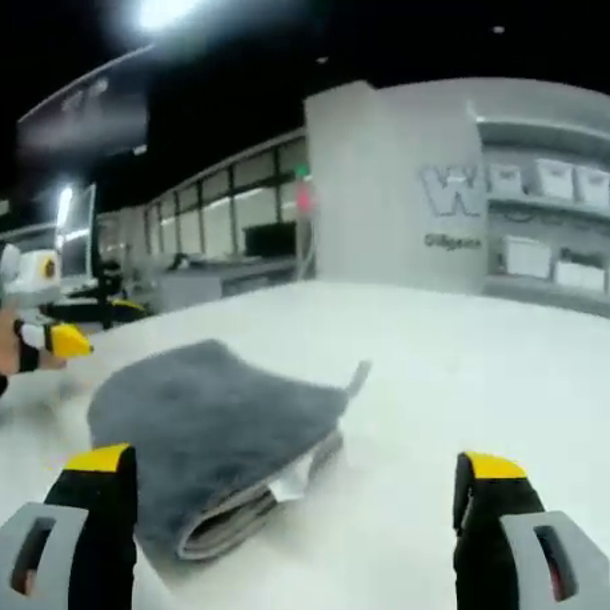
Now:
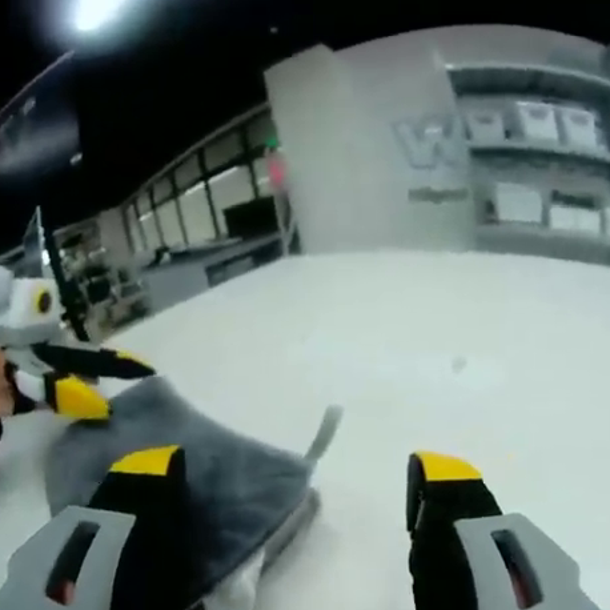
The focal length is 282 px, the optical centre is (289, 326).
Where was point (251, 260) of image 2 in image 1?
[266, 280]
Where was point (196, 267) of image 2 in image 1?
[212, 277]
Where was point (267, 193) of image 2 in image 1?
[289, 218]
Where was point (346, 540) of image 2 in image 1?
[368, 470]
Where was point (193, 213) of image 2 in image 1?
[215, 226]
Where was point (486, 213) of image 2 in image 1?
[496, 264]
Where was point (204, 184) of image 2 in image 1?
[230, 200]
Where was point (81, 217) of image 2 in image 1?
[111, 209]
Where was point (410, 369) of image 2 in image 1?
[415, 369]
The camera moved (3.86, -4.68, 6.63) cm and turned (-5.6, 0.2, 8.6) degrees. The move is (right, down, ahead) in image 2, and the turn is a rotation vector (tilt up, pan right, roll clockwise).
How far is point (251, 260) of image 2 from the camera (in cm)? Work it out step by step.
In image 1: (266, 280)
Lens distortion: small
With the camera's turn undone = (266, 280) rotated by (5.6, -0.2, -8.6) degrees = (256, 255)
Parallax in x = 256 − 251 = 5 px, too small to triangulate
Estimated depth ≈ 244.0 cm
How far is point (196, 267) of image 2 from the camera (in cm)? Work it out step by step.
In image 1: (212, 277)
Lens distortion: small
With the camera's turn undone = (212, 277) rotated by (5.6, -0.2, -8.6) degrees = (201, 261)
Parallax in y = 261 − 267 = -6 px, too small to triangulate
Estimated depth ≈ 205.4 cm
